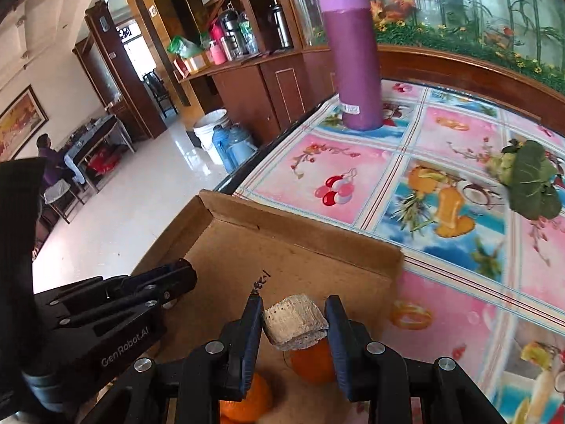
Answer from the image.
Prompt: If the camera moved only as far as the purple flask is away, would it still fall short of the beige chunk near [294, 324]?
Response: No.

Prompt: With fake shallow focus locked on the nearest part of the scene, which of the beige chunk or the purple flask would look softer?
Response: The purple flask.

